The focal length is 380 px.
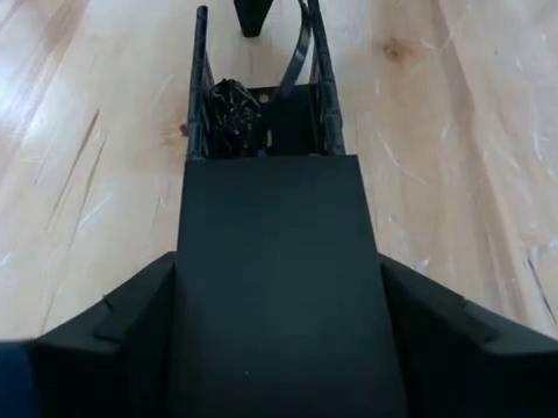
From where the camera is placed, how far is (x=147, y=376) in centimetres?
6.8

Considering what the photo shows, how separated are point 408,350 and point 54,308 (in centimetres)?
12.2

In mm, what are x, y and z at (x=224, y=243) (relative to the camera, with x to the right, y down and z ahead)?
(-13, 8, 92)

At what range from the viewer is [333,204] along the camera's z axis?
9.9 centimetres

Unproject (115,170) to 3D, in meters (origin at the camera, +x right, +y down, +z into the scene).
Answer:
(-0.076, -0.018, 0.167)

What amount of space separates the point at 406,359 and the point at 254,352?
3.2 centimetres

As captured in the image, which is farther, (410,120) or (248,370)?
(410,120)

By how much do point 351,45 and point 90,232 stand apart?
0.551 feet

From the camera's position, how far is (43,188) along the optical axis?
161 mm

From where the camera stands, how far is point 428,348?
7.5cm

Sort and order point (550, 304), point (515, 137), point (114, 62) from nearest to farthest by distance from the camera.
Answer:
point (550, 304) < point (515, 137) < point (114, 62)

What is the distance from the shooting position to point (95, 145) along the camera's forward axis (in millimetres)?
175

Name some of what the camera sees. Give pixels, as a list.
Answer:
- cables [234, 107]

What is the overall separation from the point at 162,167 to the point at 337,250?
0.106 m

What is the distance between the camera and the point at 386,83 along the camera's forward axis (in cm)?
19.6

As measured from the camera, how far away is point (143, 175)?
16.5cm

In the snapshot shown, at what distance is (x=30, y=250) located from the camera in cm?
14.5

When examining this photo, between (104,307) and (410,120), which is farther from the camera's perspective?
(410,120)
